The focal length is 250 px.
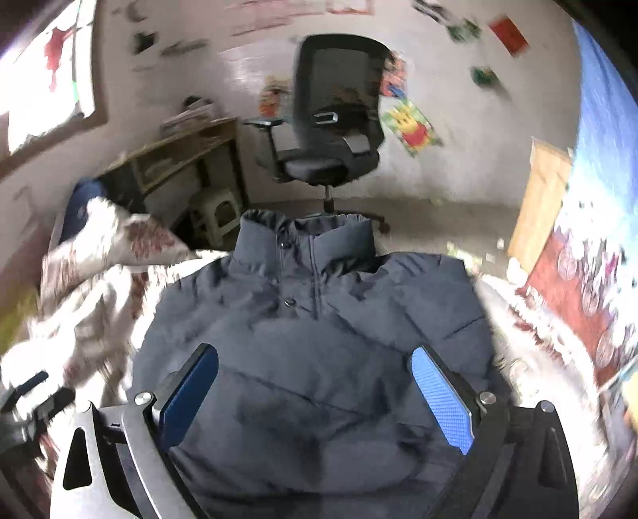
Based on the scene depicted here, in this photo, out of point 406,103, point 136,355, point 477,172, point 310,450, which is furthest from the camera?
point 477,172

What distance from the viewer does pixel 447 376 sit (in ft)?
0.260

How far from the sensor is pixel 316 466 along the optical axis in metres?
0.156

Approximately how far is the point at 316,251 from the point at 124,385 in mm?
389

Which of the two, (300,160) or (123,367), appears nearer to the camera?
(123,367)

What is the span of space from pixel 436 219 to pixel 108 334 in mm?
1710

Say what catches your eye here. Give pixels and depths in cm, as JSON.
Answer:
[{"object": "stool", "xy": [217, 212], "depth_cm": 135.0}, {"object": "navy jacket", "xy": [315, 359], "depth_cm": 21.9}]

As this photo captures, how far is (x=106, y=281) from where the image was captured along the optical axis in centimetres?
38.8

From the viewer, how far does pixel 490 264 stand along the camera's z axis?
1.093m

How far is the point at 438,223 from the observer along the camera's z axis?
1416 millimetres

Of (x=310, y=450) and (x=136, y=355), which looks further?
(x=136, y=355)

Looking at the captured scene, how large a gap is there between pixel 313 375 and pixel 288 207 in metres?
1.617

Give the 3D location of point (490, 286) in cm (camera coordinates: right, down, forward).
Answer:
(30.4, 1.5, 34.5)

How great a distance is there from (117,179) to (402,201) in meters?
1.719

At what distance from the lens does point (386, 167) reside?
5.195 ft

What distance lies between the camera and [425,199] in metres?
1.687

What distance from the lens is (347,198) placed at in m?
1.753

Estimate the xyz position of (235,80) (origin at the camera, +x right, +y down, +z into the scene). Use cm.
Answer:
(-53.0, -133.0, 118.4)
